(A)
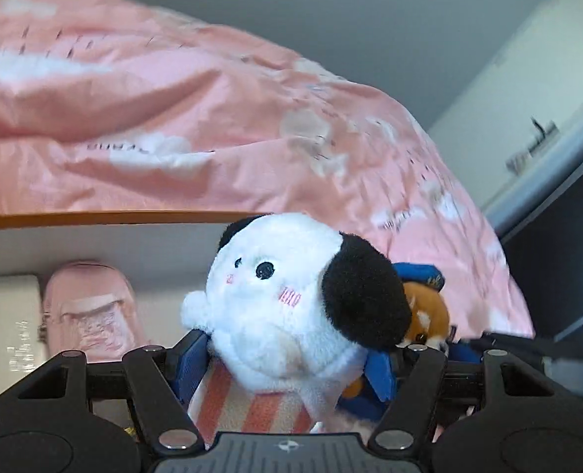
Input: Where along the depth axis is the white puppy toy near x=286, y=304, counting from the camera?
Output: 0.123 metres
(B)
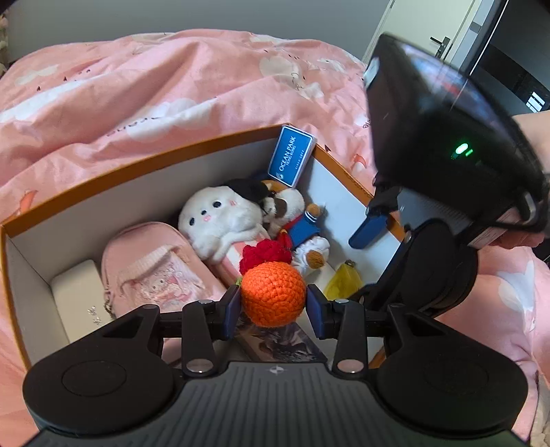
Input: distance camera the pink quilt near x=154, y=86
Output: 0.311 metres
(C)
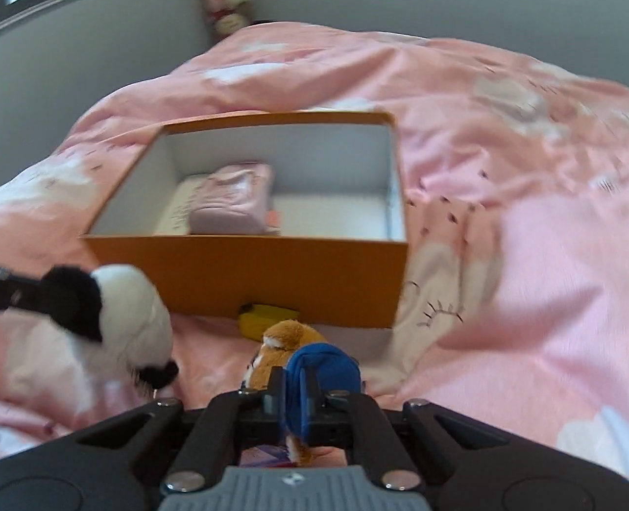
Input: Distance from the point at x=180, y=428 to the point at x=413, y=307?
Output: 0.302 metres
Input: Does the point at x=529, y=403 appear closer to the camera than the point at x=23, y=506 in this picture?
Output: no
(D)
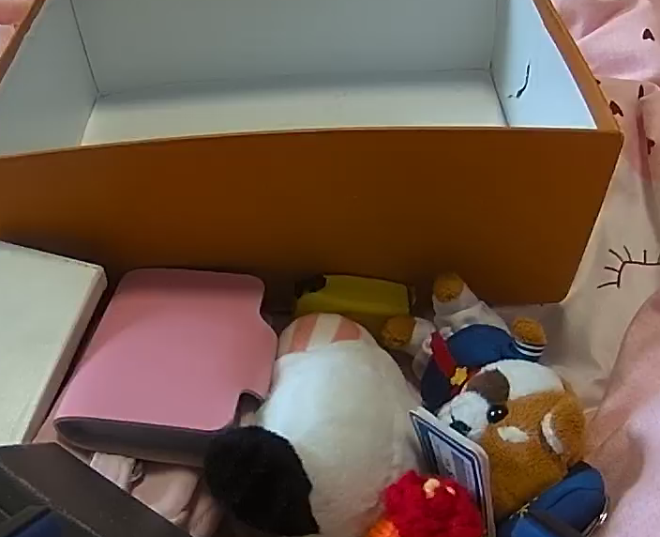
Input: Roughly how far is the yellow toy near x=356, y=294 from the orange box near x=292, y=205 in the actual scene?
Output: 0.051 metres
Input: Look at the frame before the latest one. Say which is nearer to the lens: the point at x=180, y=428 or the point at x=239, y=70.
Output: the point at x=180, y=428
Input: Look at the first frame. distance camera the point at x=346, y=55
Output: 1.867 metres
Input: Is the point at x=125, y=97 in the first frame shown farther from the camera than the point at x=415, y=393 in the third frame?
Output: yes
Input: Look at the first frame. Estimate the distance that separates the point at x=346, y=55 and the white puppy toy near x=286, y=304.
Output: 2.049 metres
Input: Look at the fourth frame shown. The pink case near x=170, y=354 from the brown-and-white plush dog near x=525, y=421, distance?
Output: 0.142 metres
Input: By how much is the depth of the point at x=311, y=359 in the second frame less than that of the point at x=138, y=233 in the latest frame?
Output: 0.122 metres
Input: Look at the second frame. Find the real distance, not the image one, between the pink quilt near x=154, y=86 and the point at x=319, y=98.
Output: 0.365 metres
